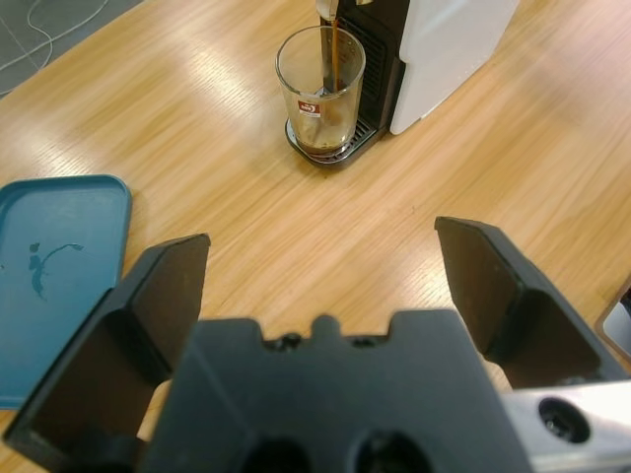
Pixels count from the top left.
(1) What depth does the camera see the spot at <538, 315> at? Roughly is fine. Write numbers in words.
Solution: Seventy-two millimetres.
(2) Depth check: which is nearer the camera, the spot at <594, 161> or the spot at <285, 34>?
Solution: The spot at <594, 161>.
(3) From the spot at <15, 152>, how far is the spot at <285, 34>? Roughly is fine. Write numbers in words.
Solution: Three hundred seventy millimetres.
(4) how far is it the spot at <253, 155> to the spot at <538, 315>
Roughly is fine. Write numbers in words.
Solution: Three hundred twenty-three millimetres.
